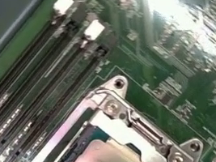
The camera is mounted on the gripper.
Query: From where this photo was taken, how far away is the cpu cover at (173, 157)? Give it in centimetres.
Result: Approximately 18 centimetres
Query: what depth is pixel (8, 118) at
Give it in centimetres.
Result: Approximately 18 centimetres
Query: How distant is pixel (8, 118) from the cpu cover at (173, 157)? Give it in centimetres.
Result: Approximately 9 centimetres
Query: How far off is pixel (199, 155) from whoever took this picture? Give it in centimetres.
Result: Approximately 19 centimetres
Query: Give the depth of pixel (158, 78) relative to the camera. Give it in centimetres.
Result: Approximately 18 centimetres
Query: Distance of pixel (162, 98) from the lens? Give it in centimetres.
Result: Approximately 18 centimetres
